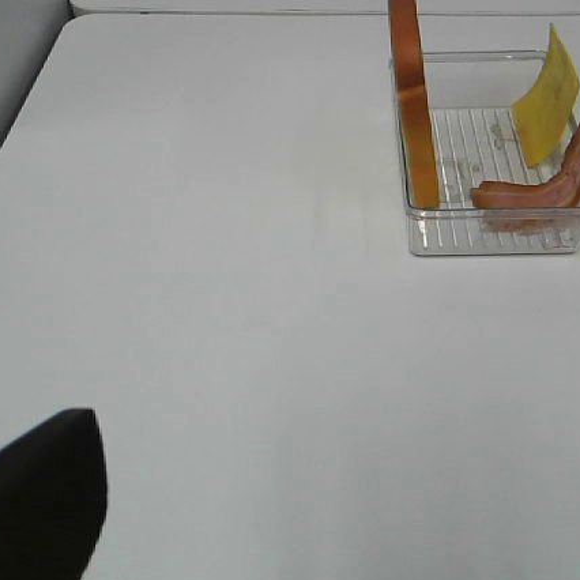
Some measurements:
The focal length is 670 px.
Only counting the approach direction, the bacon strip at (x=558, y=192) is forward of the fingertip plane by 38 centimeters.
The left/right gap between the gripper fingers and the bacon strip at (x=558, y=192) measures 15 centimeters to the right.
